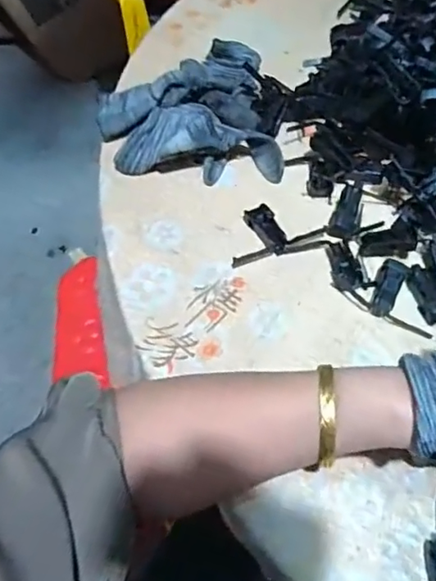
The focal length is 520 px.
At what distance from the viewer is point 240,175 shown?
1.567 ft

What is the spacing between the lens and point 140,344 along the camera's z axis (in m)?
0.394

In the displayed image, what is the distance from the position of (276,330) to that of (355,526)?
0.137 m

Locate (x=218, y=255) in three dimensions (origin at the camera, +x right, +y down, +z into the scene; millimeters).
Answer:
(2, -30, 434)

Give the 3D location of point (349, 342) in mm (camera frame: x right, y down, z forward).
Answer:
(97, 38, 380)

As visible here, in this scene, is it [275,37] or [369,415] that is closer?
[369,415]

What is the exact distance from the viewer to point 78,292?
30.75 inches

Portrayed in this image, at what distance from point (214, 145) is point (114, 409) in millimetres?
247

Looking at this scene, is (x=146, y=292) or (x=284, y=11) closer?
(x=146, y=292)

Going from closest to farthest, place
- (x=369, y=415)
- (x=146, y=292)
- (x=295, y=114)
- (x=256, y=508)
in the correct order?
(x=369, y=415) < (x=256, y=508) < (x=146, y=292) < (x=295, y=114)

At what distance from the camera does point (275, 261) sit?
426mm

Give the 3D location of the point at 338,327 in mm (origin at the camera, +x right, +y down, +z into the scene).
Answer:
(91, 27, 388)

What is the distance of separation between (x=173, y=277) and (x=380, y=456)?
20.1 cm

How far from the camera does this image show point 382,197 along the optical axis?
18.42 inches

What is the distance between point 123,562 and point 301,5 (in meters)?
0.659

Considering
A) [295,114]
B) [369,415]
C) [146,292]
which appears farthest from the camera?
[295,114]

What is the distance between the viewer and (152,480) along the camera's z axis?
0.292 meters

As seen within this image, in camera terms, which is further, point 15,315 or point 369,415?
point 15,315

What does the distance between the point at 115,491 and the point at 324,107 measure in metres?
0.398

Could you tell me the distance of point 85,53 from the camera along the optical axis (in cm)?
209.3

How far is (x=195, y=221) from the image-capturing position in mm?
452

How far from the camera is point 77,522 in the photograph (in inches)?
10.63

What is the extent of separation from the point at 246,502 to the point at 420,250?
0.782 ft
